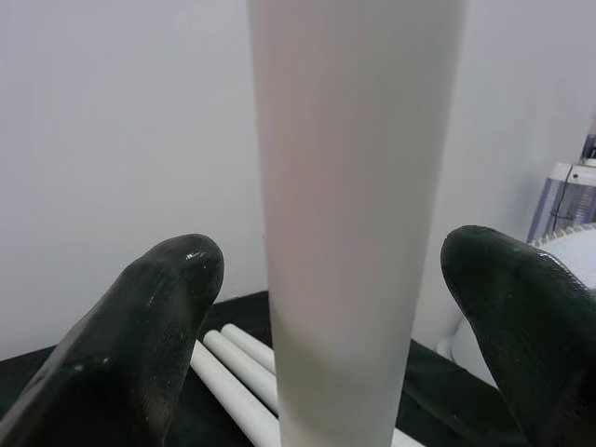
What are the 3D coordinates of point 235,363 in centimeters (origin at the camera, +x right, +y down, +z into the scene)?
(-8.3, 17.7, 47.2)

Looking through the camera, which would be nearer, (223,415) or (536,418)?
(536,418)

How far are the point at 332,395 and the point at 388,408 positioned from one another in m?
0.018

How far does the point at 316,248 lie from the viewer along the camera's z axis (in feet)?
0.230

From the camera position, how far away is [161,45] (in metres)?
0.446

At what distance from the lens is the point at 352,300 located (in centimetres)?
7.4

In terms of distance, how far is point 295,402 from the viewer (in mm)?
94

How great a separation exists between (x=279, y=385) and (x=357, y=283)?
42 millimetres

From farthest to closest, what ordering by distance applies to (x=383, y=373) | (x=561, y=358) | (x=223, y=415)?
(x=223, y=415)
(x=383, y=373)
(x=561, y=358)

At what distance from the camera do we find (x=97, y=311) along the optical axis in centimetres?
6.1

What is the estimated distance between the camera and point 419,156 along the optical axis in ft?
0.210

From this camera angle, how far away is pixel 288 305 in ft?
0.259

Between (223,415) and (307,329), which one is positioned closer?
(307,329)

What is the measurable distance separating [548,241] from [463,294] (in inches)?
20.64

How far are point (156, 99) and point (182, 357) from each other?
0.456m

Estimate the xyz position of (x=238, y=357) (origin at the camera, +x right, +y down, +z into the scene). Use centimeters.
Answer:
(-8.0, 17.2, 48.1)

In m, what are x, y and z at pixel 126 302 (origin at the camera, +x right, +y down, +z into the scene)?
(-0.029, 0.013, 0.063)

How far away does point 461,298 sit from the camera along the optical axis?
0.090m

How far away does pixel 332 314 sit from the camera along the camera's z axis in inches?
2.96

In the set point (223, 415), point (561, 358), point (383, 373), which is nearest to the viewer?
point (561, 358)

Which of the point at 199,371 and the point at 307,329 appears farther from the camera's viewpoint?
the point at 199,371

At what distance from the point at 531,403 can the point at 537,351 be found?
0.036 ft

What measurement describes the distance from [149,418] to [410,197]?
2.27 inches
